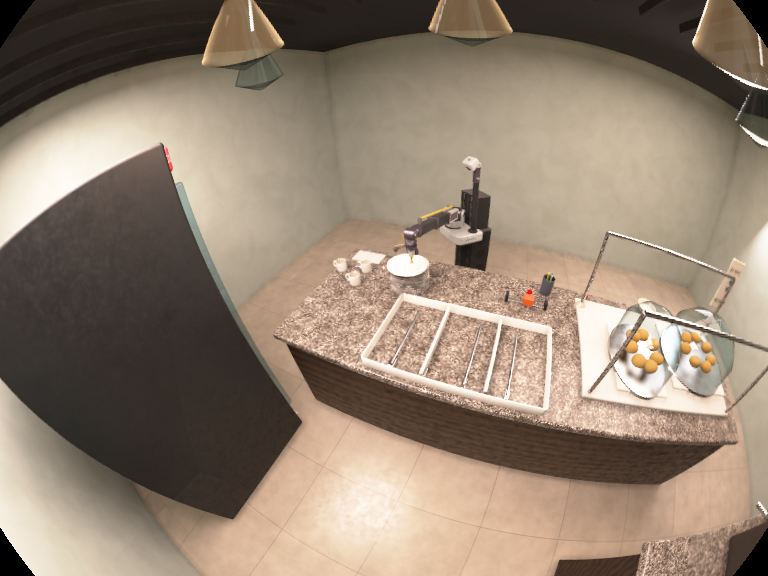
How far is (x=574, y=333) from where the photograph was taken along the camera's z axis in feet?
4.471

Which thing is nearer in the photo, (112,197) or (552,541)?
(112,197)

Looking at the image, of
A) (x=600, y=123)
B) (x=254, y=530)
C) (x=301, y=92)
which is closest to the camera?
(x=254, y=530)

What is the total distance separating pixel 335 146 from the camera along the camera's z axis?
4.224 m

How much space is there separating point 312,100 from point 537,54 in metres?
3.269

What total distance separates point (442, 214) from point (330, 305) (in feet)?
3.444

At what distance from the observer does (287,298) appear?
330.0cm

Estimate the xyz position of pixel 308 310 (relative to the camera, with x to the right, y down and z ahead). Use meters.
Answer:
(-0.499, 0.149, 1.751)

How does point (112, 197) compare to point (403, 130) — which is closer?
point (112, 197)

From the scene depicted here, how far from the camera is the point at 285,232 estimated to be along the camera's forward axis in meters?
3.721

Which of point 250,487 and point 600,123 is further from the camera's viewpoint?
point 600,123

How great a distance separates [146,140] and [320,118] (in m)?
2.758

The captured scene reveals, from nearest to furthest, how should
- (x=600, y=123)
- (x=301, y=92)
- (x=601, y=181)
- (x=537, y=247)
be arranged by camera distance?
(x=600, y=123), (x=601, y=181), (x=301, y=92), (x=537, y=247)

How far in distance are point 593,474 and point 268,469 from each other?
2376mm

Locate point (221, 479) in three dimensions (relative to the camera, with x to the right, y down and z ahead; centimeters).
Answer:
(-101.9, 120.0, 119.7)

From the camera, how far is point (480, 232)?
2270 mm

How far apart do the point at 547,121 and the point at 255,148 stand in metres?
3.753

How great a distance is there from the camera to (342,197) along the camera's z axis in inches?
189.14

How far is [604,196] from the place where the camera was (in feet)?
9.154

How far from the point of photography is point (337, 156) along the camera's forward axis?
4.349 metres

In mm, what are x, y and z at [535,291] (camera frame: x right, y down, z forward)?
(1054, 24, 1698)

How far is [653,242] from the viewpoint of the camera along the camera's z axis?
265.9cm

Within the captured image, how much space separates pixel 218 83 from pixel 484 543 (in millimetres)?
4703
